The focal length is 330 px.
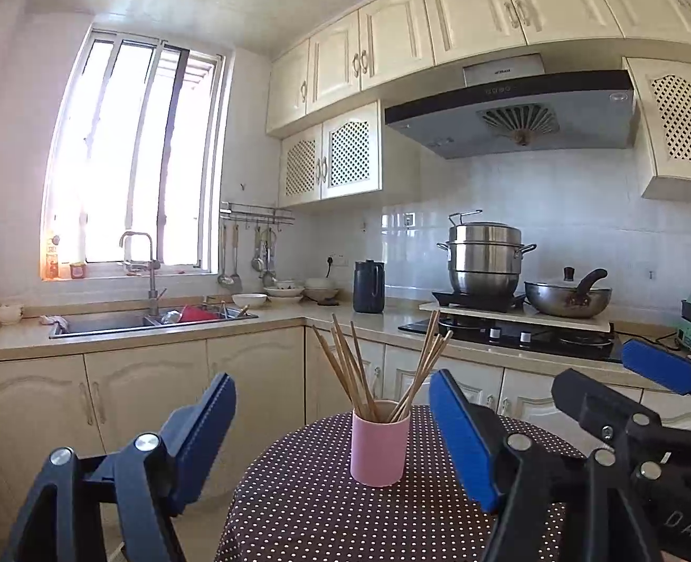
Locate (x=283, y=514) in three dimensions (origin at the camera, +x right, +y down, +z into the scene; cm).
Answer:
(-7.6, 29.8, 33.2)

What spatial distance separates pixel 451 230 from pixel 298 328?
70.9cm

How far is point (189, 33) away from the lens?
134.3cm

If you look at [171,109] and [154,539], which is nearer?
[154,539]

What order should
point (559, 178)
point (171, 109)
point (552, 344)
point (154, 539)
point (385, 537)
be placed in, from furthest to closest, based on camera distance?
point (171, 109)
point (559, 178)
point (552, 344)
point (385, 537)
point (154, 539)

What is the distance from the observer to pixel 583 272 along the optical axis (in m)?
1.064

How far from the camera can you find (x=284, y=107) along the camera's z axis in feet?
5.412

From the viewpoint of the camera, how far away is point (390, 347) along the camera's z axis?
103.7 centimetres

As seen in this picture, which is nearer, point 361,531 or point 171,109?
point 361,531

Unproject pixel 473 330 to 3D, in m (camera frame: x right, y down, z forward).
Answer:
(0.439, 0.166, 1.047)

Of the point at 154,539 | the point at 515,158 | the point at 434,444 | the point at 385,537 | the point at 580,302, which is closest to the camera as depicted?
the point at 154,539

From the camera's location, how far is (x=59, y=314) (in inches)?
38.82

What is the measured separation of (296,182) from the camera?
1.773m

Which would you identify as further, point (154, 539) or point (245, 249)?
point (245, 249)

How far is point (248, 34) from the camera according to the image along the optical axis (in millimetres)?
1482

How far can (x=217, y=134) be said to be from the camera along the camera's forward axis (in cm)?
160.9

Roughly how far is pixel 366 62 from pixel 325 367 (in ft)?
4.405

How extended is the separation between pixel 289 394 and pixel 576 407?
51.15 inches

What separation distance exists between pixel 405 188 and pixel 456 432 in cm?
150.3

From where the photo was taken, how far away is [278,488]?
38.6 centimetres

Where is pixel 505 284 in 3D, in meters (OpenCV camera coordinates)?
(0.546, 0.010, 1.016)

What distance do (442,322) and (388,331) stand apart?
0.240m

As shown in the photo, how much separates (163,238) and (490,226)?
4.949 feet
